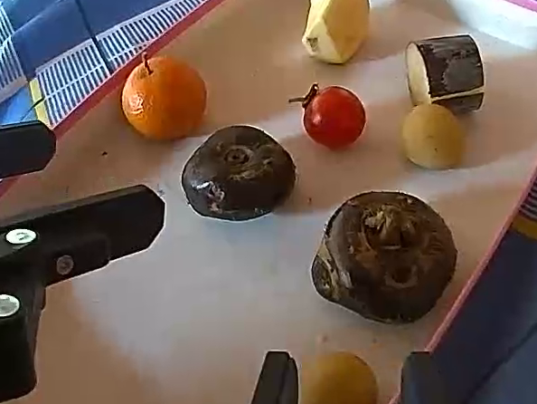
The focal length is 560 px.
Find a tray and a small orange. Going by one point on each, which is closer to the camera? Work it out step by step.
Tray: at (156, 341), depth ≈ 19.7 cm
Small orange: at (161, 100), depth ≈ 23.0 cm
Depths: 19.7 < 23.0
Closer to the camera: tray
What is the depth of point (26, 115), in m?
0.281
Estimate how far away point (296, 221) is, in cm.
22.3
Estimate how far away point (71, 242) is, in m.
0.122
